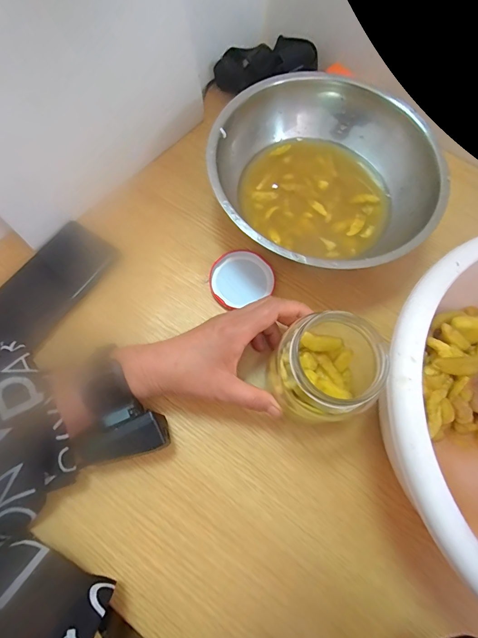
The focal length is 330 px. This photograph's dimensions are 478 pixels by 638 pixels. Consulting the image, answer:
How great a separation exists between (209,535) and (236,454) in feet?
0.229

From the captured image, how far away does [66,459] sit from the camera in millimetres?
275

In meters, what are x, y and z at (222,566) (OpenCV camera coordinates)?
(-0.014, 0.210, 0.284)

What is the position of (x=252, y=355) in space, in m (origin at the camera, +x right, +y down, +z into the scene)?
(0.014, 0.038, 0.344)

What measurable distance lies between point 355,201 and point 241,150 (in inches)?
5.84

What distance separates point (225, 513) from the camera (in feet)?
0.978

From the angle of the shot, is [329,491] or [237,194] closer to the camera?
[329,491]

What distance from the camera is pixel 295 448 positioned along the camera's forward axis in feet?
1.048

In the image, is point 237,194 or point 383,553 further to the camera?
point 237,194

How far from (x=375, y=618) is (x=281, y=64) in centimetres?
57.6

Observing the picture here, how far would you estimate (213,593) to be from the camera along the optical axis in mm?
277

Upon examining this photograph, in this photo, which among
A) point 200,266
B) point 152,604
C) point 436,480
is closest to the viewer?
point 436,480

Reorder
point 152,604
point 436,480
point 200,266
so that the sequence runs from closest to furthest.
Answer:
1. point 436,480
2. point 152,604
3. point 200,266

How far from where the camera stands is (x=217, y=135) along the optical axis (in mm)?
348

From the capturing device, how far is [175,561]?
0.285 meters

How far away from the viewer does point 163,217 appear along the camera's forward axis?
15.52 inches

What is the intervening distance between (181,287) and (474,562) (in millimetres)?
320

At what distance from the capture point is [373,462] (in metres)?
0.321

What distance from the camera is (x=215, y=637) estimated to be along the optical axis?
0.266 m

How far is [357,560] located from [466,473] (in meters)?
0.127

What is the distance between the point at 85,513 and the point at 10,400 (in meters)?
0.120

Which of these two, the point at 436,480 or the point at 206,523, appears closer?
the point at 436,480

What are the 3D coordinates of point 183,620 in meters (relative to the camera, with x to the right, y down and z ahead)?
(-0.045, 0.242, 0.270)
